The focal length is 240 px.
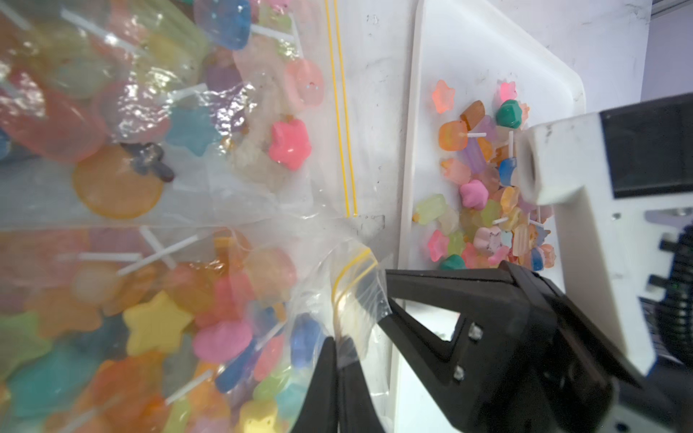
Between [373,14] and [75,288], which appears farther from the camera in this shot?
[373,14]

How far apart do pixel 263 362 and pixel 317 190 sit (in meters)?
0.086

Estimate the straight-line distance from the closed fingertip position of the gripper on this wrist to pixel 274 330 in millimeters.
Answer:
43

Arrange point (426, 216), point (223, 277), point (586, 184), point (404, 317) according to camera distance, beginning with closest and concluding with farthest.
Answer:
point (586, 184) → point (223, 277) → point (404, 317) → point (426, 216)

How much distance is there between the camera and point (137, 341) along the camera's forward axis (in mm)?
93

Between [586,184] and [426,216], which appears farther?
[426,216]

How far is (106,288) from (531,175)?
168mm

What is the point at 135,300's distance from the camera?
0.309 feet

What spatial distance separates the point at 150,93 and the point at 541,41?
0.353 m

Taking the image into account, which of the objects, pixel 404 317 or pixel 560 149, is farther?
pixel 404 317

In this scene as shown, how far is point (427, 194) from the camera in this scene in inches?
7.11

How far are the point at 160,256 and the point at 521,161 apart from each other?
155 mm

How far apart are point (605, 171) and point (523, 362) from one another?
0.247 feet

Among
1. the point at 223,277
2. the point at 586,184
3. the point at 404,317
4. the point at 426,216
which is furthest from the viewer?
the point at 426,216

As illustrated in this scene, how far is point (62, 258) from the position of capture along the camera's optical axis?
0.285ft

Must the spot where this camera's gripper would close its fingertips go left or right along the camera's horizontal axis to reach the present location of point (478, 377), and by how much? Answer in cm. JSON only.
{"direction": "right", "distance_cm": 6.1}

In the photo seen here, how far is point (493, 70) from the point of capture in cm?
21.3

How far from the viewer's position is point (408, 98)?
170 mm

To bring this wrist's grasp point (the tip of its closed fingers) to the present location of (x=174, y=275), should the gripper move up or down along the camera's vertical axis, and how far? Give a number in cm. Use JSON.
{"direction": "up", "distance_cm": 2.6}

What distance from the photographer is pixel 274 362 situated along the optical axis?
0.122 m

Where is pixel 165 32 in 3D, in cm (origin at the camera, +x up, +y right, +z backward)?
(6.6, -6.9, -9.4)

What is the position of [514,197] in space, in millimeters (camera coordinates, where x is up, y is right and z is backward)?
(12, 140, -197)

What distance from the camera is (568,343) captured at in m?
0.092

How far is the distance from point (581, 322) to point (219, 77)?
18.1 centimetres

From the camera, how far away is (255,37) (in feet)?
0.357

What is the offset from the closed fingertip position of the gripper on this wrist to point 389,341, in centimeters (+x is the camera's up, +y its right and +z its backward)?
(-3.5, 3.4, -7.7)

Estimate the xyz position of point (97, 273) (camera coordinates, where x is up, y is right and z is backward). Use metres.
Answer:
(-0.021, -0.091, -0.090)
